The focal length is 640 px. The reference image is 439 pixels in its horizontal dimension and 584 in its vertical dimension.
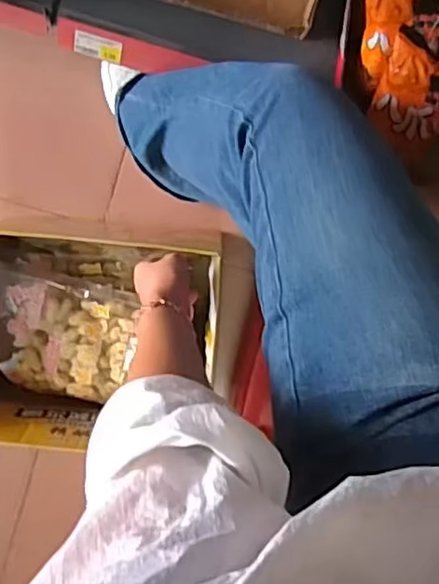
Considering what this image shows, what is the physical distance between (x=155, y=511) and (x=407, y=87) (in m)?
0.51

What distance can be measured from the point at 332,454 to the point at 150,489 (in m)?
0.14

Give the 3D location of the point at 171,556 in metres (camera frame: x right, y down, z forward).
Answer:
(-0.017, 0.095, 0.248)

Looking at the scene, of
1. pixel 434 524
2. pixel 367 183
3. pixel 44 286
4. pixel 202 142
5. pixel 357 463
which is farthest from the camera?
pixel 44 286

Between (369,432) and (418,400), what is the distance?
0.115 ft

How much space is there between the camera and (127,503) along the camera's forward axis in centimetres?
30.2

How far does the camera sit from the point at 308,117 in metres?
0.47

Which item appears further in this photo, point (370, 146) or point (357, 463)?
point (370, 146)

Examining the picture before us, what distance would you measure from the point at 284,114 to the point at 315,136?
0.03m

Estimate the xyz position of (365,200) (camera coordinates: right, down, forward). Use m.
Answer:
(0.102, -0.065, 0.441)

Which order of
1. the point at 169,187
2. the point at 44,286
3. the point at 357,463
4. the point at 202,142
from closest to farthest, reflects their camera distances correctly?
1. the point at 357,463
2. the point at 202,142
3. the point at 44,286
4. the point at 169,187

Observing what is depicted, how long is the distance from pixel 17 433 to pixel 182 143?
364 millimetres

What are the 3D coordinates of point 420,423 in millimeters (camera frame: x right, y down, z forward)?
(118, 75, 390)

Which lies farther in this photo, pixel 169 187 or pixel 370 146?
pixel 169 187

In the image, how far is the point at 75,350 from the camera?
29.15 inches

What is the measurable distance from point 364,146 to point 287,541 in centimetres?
32.1

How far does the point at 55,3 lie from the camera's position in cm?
71.8

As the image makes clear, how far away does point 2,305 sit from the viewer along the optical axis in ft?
2.40

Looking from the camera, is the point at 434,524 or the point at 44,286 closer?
the point at 434,524

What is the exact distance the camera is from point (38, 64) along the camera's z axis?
35.78 inches

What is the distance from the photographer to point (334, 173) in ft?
1.49

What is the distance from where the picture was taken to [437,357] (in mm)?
400

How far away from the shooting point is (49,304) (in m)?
0.74
